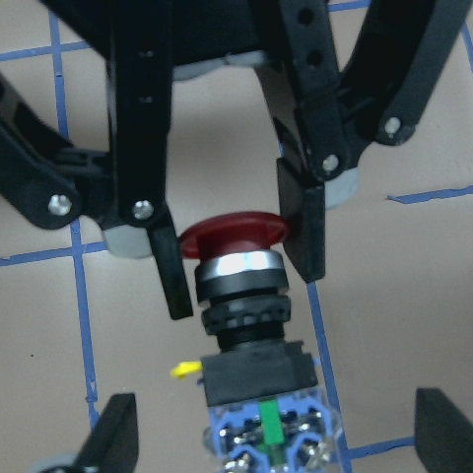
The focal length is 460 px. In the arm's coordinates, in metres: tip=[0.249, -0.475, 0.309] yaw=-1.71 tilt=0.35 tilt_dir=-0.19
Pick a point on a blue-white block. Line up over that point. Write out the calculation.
Blue-white block: at (269, 431)
Going straight down, the gripper lands at: (273, 401)
Offset right in the image ≈ -0.004 m
Offset up in the image ≈ -0.004 m
Image right, in the arm's axes = (cos(yaw), sin(yaw)) = (cos(-1.71), sin(-1.71)) = (-0.139, -0.990)
Image up, in the arm's axes = (-sin(yaw), cos(yaw)) = (0.990, -0.139)
Move = offset right · image right + offset up · image up = -0.004 · (-0.139, -0.990) + (-0.004) · (0.990, -0.139) = (-0.003, 0.005) m
Goal = tip + move = (0.249, -0.475) + (-0.003, 0.005) = (0.246, -0.470) m
Distance to move = √((-0.003)² + 0.005²) = 0.006 m
Lined up before the move (within 0.02 m)? 0.006 < 0.02, so yes
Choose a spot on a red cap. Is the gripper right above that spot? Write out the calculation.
Red cap: at (233, 232)
Going straight down, the gripper lands at: (273, 401)
Offset right in the image ≈ -0.012 m
Offset up in the image ≈ 0.053 m
Image right, in the arm's axes = (cos(yaw), sin(yaw)) = (cos(-1.71), sin(-1.71)) = (-0.139, -0.990)
Image up, in the arm's axes = (-sin(yaw), cos(yaw)) = (0.990, -0.139)
Move = offset right · image right + offset up · image up = -0.012 · (-0.139, -0.990) + 0.053 · (0.990, -0.139) = (0.054, 0.005) m
Goal = tip + move = (0.249, -0.475) + (0.054, 0.005) = (0.303, -0.470) m
Distance to move = √(0.054² + 0.005²) = 0.054 m
Lined up (within 0.02 m)? 0.054 ≥ 0.02, so no
